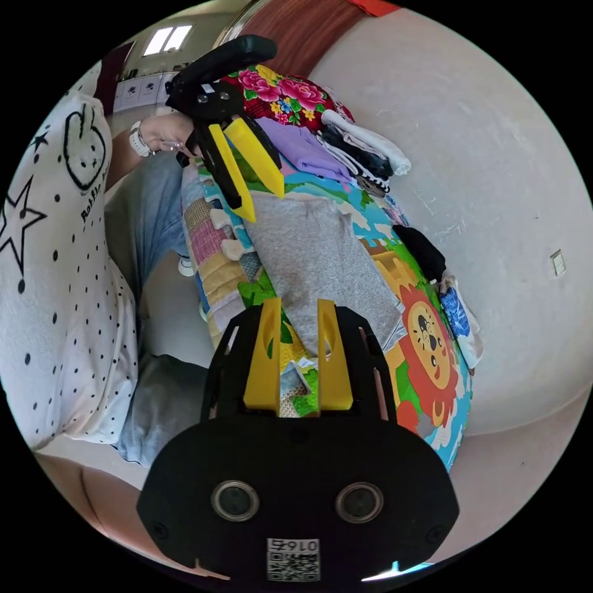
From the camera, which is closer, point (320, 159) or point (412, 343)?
point (412, 343)

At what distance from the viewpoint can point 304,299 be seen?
27.5 cm

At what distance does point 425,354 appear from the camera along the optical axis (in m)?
0.401

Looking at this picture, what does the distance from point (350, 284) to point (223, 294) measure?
0.238 m

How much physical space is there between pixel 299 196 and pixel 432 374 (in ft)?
2.079

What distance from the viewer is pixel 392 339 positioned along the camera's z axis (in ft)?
1.141

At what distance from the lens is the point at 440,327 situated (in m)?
0.548

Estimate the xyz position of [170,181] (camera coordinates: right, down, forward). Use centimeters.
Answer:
(-39.0, -36.3, 37.0)

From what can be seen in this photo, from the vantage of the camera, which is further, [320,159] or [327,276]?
[320,159]

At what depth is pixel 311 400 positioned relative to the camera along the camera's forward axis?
218mm

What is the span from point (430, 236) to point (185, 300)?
153.1 cm

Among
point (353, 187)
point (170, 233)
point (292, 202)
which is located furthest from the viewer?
point (353, 187)

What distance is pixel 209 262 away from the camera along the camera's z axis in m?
0.298

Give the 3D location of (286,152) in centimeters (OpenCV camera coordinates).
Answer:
(-4.1, -54.4, 50.2)

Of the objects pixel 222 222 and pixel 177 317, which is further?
pixel 177 317

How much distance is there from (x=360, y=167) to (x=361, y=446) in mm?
955

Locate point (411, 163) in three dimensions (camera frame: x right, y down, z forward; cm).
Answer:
(73.5, -89.2, 76.7)

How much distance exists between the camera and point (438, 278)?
0.643m

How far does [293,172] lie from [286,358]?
0.582 m

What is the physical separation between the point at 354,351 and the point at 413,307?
0.518 metres

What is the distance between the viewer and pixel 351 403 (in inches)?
2.32

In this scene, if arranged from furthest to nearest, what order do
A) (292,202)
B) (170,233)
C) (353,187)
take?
(353,187)
(170,233)
(292,202)

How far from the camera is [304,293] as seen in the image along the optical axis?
11.05 inches
